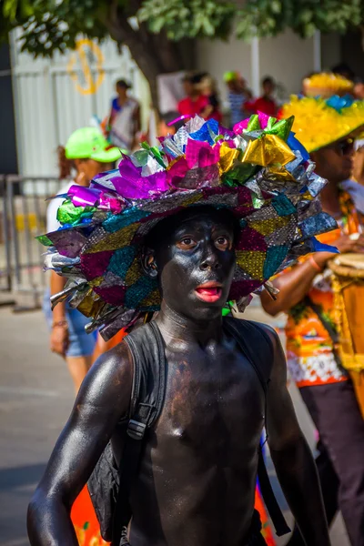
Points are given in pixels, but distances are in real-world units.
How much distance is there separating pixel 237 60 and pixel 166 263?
14.3m

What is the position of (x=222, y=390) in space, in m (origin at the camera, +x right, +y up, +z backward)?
(0.10, -0.30, -2.65)

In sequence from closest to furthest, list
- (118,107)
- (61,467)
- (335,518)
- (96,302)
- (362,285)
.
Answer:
(61,467) < (96,302) < (362,285) < (335,518) < (118,107)

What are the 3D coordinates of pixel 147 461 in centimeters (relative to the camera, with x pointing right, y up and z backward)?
(-9, -48, -259)

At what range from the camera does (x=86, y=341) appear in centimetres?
574

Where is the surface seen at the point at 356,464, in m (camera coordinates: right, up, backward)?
(0.71, -0.79, -4.20)

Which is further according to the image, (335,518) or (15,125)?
(15,125)

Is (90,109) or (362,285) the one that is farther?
(90,109)

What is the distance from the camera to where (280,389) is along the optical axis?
2826 mm

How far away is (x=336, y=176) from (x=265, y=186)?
72.3 inches

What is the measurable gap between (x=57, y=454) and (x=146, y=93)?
14.8 meters

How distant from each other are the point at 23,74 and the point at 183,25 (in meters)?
10.0

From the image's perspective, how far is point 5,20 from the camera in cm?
992

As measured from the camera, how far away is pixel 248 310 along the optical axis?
10.1 m

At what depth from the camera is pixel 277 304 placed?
423cm

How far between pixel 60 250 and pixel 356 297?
179cm

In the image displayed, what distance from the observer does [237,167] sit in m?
2.55

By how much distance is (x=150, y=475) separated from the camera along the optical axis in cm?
259

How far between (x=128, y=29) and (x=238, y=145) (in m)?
8.70

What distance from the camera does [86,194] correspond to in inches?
103

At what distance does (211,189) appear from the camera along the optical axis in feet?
8.32

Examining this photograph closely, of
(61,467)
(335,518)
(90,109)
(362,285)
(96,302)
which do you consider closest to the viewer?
(61,467)

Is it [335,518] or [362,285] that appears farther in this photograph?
[335,518]
